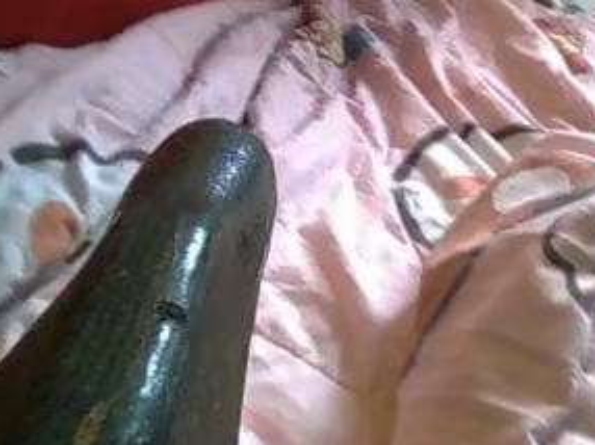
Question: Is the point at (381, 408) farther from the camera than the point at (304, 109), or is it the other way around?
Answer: the point at (304, 109)

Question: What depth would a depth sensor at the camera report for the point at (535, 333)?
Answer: ~33.5 cm

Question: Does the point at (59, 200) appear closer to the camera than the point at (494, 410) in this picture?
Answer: no

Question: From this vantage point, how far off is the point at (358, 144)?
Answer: ~61.0 cm

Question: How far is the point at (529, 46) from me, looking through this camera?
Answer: ~77.1 cm

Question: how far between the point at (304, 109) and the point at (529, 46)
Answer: ~27.1 cm

